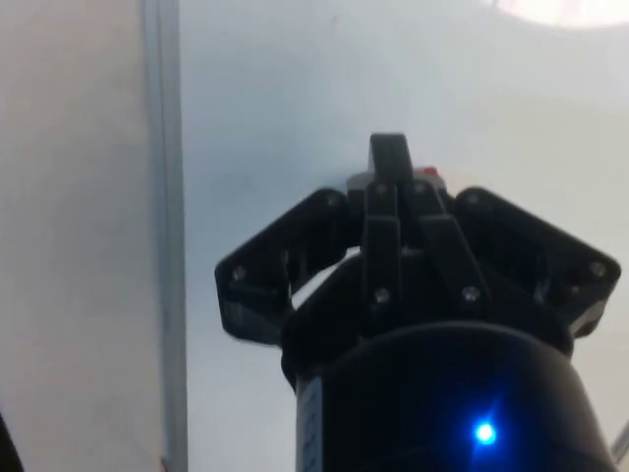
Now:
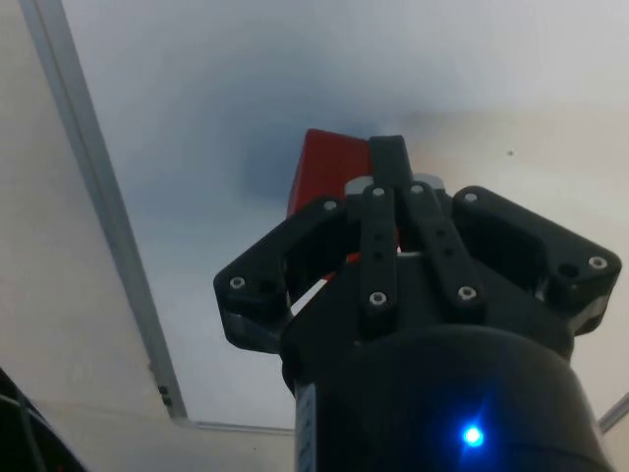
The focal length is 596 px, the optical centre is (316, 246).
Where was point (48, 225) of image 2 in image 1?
[116, 307]
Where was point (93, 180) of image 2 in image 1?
[166, 268]
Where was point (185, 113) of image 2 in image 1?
[250, 217]
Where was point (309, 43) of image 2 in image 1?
[346, 171]
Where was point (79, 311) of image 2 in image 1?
[115, 392]
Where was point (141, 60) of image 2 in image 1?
[227, 178]
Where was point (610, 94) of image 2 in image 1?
[547, 214]
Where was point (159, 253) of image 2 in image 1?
[203, 333]
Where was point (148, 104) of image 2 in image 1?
[225, 209]
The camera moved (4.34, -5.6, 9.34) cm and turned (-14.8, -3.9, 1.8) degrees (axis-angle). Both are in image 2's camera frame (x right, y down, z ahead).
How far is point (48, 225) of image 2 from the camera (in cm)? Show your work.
In image 1: (116, 307)
Lens distortion: small
Without the rotation = (116, 307) rotated by (14.8, 3.9, -1.8) degrees = (159, 158)
Shift in x = 159 - 48 = 111 px
Pixels from centre = 159 - 316 = -157 px
Depth = (focal length × move right - pixels from centre × move ahead) / shift = (596 × 4.34 - (-157) × 9.34) / 111 = (2586.64 - (-1466.38)) / 111 = 4053.02 / 111 = 36.5 cm
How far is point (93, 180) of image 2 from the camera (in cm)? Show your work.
In image 1: (166, 268)
Lens distortion: small
Without the rotation = (166, 268) rotated by (14.8, 3.9, -1.8) degrees = (204, 117)
Shift in x = 204 - 93 = 111 px
Pixels from centre = 204 - 316 = -112 px
Depth = (focal length × move right - pixels from centre × move ahead) / shift = (596 × 4.34 - (-112) × 9.34) / 111 = (2586.64 - (-1046.08)) / 111 = 3632.72 / 111 = 32.7 cm
